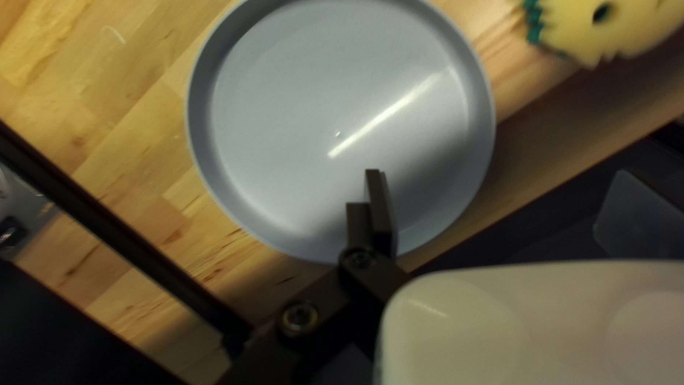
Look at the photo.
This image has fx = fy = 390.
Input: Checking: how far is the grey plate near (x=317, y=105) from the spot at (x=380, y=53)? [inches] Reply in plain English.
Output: A straight line from the grey plate near (x=317, y=105) to the spot at (x=380, y=53) would be 2.6 inches long.
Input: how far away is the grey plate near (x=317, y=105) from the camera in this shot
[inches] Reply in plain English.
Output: The estimated depth of the grey plate near (x=317, y=105) from the camera is 12.7 inches.
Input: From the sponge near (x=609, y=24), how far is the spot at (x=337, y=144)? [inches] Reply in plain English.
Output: The 3D distance between the sponge near (x=609, y=24) and the spot at (x=337, y=144) comes to 8.1 inches.
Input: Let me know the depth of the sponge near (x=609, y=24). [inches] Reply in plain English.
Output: Relative to the camera, the sponge near (x=609, y=24) sits at a depth of 9.9 inches.
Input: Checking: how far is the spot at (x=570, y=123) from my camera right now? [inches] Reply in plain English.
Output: The spot at (x=570, y=123) sits 12.5 inches from the camera.
